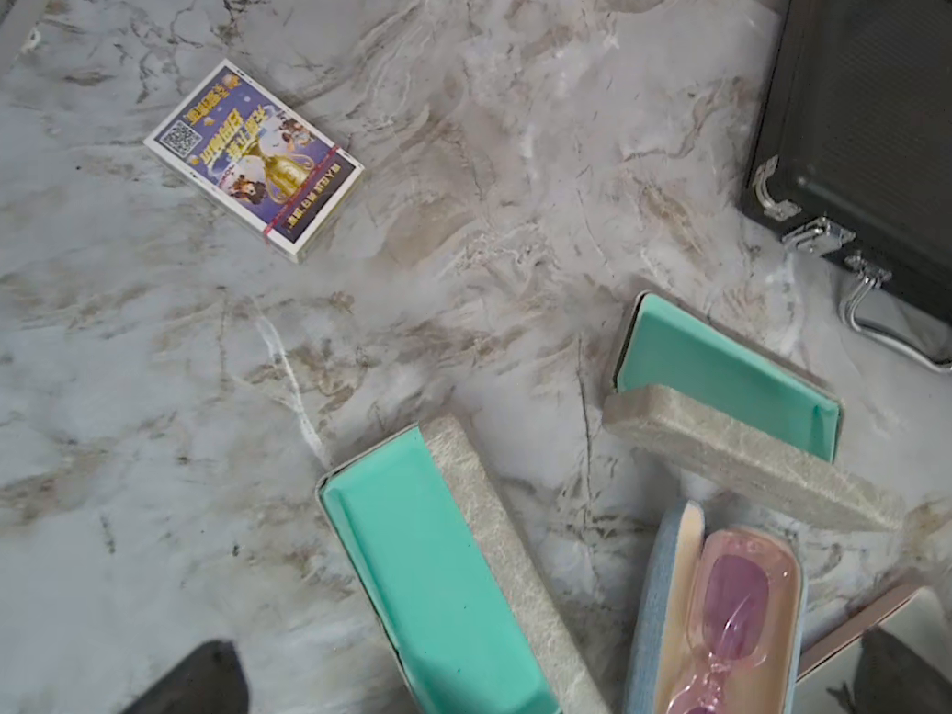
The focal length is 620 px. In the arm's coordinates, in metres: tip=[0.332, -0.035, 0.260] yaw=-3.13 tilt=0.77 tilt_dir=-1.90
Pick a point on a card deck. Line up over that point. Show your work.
Card deck: pixel (253, 158)
Spot straight below the gripper: (401, 537)
Offset right in the image ~ -0.086 m
Offset up in the image ~ 0.178 m
Image right, in the arm's axes = (cos(yaw), sin(yaw)) = (cos(-3.13), sin(-3.13)) = (-1.000, -0.012)
Image up, in the arm's axes = (-sin(yaw), cos(yaw)) = (0.012, -1.000)
Move = offset right * image right + offset up * image up = -0.086 * (-1.000, -0.012) + 0.178 * (0.012, -1.000) = (0.088, -0.177) m
Goal = tip + move = (0.332, -0.035) + (0.088, -0.177) = (0.420, -0.212) m
Distance to move = sqrt(0.088**2 + (-0.177)**2) = 0.198 m
Lined up before moving (within 0.02 m)? 0.198 >= 0.02, so no
